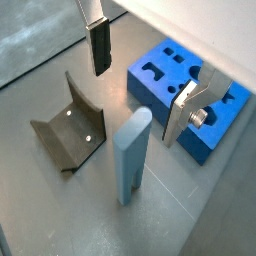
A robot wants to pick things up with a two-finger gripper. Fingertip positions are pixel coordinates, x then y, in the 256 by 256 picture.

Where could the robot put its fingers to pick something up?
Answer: [[115, 125], [153, 168]]

